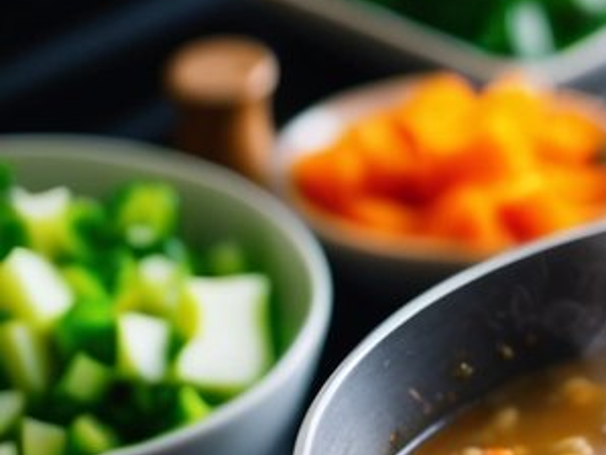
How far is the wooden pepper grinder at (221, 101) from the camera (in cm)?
133.6
